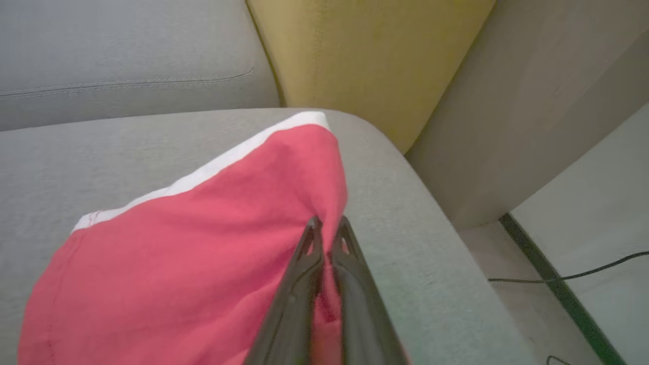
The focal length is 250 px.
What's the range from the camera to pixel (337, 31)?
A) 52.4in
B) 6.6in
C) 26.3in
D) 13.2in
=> D
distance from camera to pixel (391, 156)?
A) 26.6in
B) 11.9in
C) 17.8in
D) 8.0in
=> B
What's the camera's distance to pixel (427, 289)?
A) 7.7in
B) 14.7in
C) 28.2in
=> A
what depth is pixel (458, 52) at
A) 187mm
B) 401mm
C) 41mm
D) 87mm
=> B
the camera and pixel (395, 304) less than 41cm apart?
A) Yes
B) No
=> A
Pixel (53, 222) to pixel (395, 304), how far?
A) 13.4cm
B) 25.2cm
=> B
